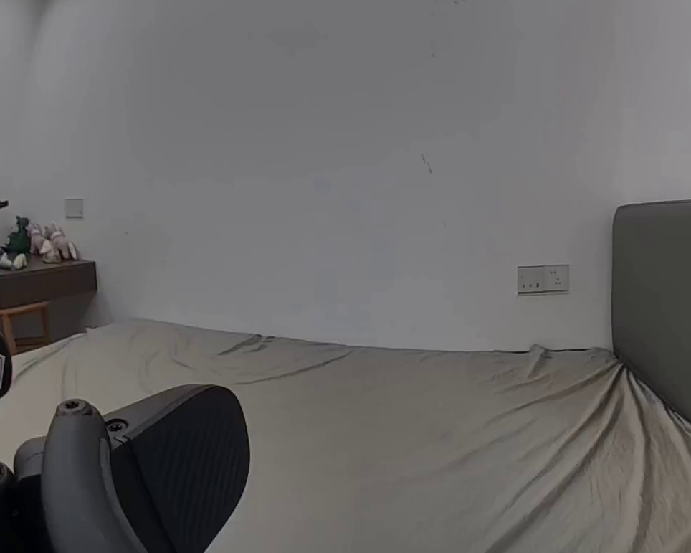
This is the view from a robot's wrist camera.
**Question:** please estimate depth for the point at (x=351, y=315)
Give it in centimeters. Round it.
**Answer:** Maybe 149 centimeters.

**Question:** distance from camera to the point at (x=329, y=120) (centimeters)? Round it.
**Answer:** I'd say 140 centimeters.

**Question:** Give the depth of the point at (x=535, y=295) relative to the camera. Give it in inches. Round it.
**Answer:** Its depth is about 50 inches.

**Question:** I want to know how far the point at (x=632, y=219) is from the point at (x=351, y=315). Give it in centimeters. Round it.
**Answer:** I'd say 99 centimeters.

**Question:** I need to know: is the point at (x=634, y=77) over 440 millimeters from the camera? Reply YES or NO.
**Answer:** YES

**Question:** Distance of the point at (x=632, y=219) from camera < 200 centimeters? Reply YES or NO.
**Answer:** YES

